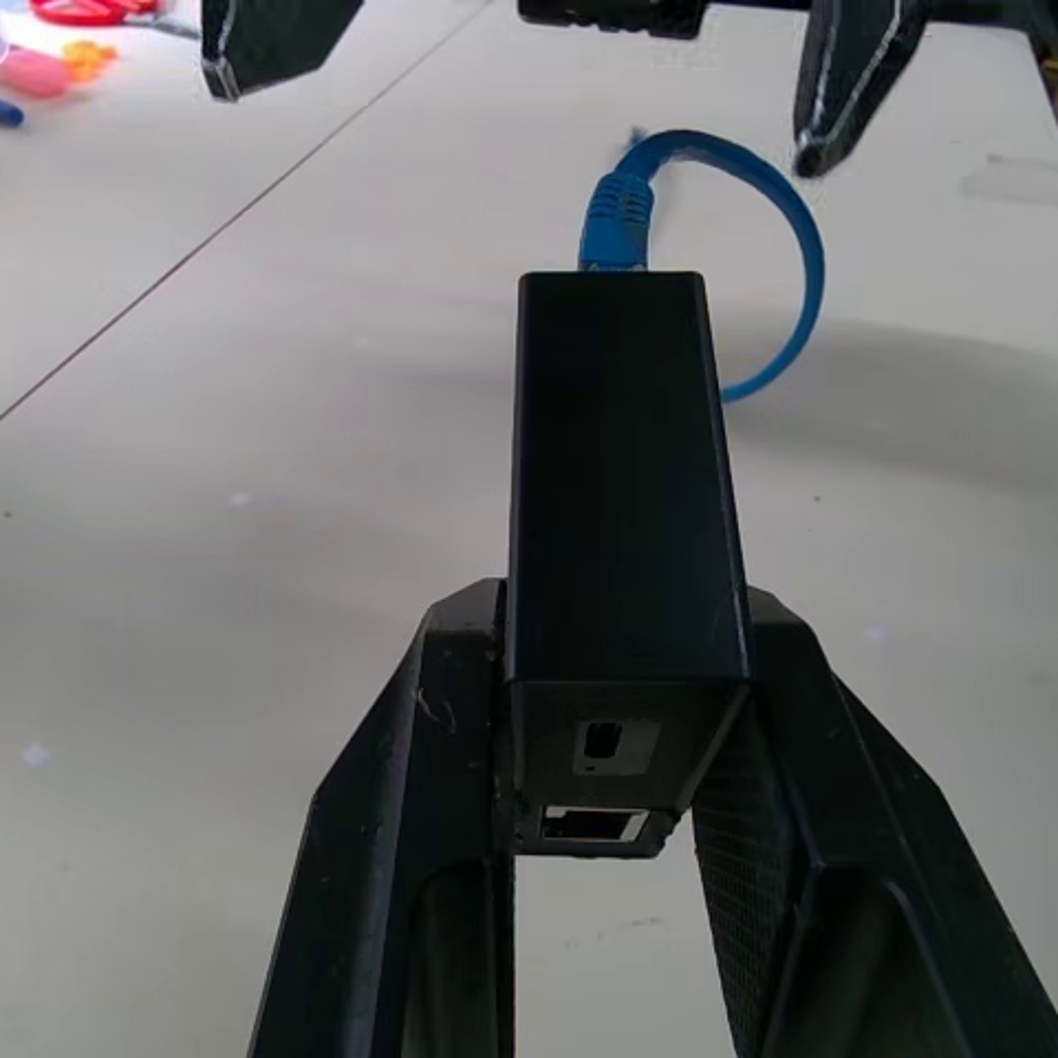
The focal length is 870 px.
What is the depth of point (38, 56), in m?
0.482
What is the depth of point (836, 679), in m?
0.074
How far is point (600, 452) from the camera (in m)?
0.077
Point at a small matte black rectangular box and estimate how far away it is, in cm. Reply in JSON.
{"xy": [624, 622], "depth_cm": 6.7}
